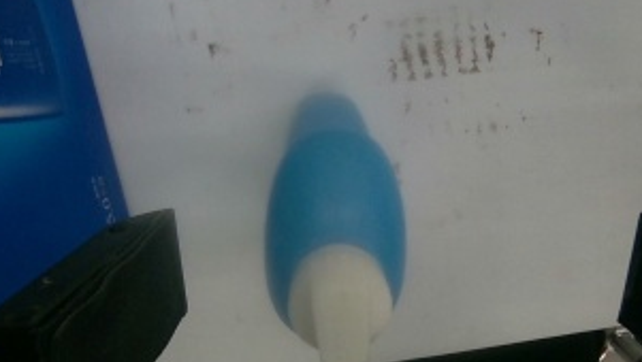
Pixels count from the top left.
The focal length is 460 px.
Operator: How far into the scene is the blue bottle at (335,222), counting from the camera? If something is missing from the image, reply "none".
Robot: The blue bottle at (335,222) appears at a camera distance of 157 millimeters.
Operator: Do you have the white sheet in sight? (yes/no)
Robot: yes
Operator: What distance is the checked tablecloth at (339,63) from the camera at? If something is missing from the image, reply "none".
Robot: none
